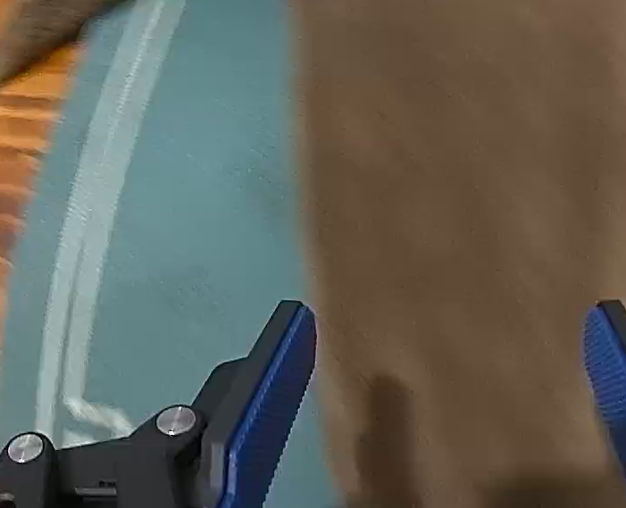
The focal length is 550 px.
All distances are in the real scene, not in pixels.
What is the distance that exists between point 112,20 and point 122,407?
186mm

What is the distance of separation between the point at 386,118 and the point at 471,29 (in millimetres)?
63

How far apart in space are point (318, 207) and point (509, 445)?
0.12m

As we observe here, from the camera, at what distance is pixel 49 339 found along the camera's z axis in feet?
0.68

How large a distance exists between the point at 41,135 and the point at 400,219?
0.569 ft

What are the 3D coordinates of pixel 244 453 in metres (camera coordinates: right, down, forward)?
(-0.012, 0.031, 0.082)

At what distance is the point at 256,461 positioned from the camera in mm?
87

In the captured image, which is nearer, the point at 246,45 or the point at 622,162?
the point at 622,162

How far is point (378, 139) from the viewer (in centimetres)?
22.0

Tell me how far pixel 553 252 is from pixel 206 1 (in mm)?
205

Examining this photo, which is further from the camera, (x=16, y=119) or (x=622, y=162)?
(x=16, y=119)

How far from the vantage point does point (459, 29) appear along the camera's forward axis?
232 millimetres

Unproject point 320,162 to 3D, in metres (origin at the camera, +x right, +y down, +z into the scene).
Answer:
(0.003, -0.037, 0.221)

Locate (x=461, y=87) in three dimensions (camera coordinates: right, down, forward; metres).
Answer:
(0.063, -0.072, 0.223)

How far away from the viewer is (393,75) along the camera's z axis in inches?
9.04

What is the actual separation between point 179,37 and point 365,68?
0.10 metres

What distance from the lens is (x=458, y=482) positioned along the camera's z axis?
0.577 ft

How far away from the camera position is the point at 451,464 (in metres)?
0.18

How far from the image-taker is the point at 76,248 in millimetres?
218

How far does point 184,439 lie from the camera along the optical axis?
0.08 meters
